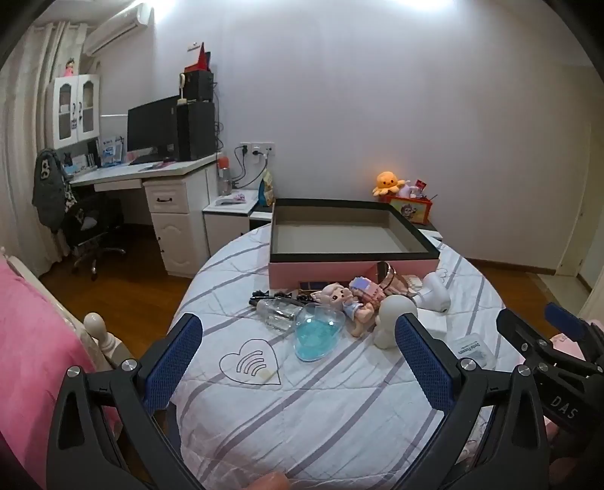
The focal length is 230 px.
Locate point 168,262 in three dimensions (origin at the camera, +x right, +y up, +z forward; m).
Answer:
(-0.852, -0.097, 1.383)

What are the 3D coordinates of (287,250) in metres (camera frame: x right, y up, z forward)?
(-0.016, -0.004, 0.428)

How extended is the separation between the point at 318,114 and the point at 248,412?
5.043ft

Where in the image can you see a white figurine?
(393, 320)

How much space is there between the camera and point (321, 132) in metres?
1.374

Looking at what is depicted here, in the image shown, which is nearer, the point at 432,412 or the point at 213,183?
the point at 432,412

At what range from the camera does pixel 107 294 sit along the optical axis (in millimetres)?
1198

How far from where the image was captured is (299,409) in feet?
0.600

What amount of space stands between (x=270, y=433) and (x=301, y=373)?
0.245 ft

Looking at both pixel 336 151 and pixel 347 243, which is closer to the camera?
pixel 347 243

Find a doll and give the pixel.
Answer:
[345, 300]

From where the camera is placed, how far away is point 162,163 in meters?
1.227

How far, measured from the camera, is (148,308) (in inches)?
45.88

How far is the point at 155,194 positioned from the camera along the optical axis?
3.689 feet

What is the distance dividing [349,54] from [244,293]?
155.8 cm

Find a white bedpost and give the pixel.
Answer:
(96, 326)

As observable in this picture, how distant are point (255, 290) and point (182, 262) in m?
1.228

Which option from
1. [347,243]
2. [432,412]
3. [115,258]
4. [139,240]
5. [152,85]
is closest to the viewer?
[432,412]

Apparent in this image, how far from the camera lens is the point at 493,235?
1498 millimetres

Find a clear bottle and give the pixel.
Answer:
(278, 311)

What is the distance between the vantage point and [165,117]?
123.9 cm
